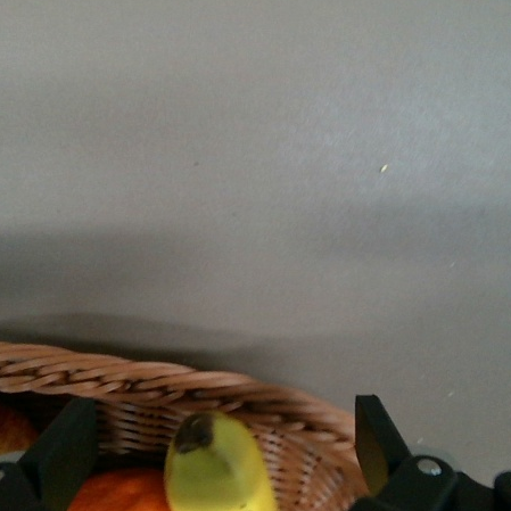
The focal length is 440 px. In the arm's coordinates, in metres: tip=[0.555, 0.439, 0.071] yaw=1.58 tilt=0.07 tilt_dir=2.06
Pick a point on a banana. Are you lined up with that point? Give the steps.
Banana: pixel (220, 470)
Spot straight below the gripper: (226, 404)
Offset right in the picture ≈ -0.002 m
Offset up in the picture ≈ -0.012 m
Picture right, in the arm's axes = (cos(yaw), sin(yaw)) = (cos(1.58), sin(1.58)) = (-0.009, 1.000)
Picture up, in the arm's axes = (-sin(yaw), cos(yaw)) = (-1.000, -0.009)
Move = offset right * picture right + offset up * picture up = -0.002 * (-0.009, 1.000) + (-0.012) * (-1.000, -0.009) = (0.012, -0.002) m
New position = tip + move = (0.555, 0.439) + (0.012, -0.002) = (0.567, 0.437) m
Length of the move = sqrt(0.012^2 + (-0.002)^2) = 0.012 m
Lined up (within 0.02 m)? 0.012 < 0.02, so yes
